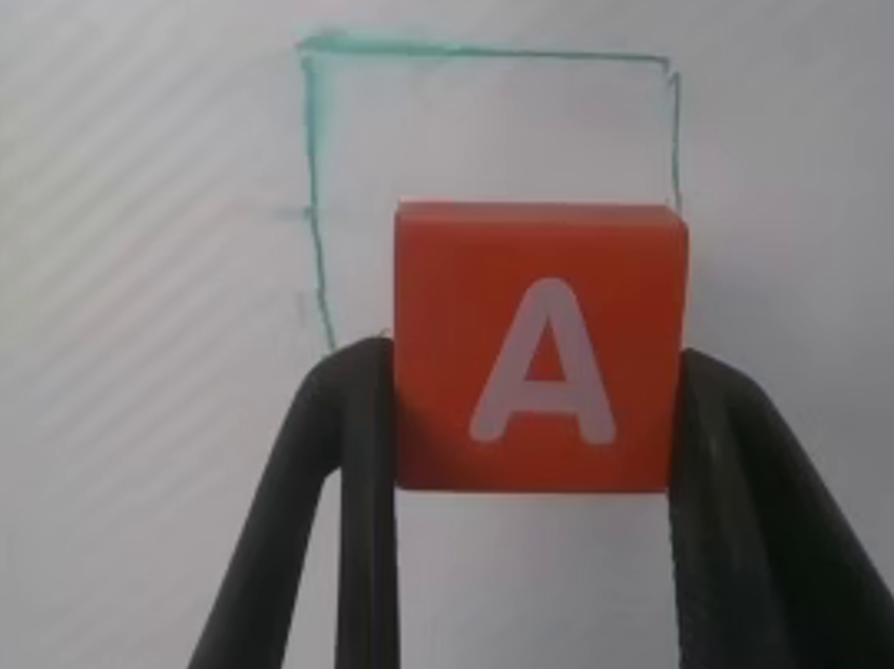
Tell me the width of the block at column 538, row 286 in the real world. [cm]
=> The block at column 538, row 286: about 3 centimeters.
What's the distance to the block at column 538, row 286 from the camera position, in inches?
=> Its depth is about 4 inches.
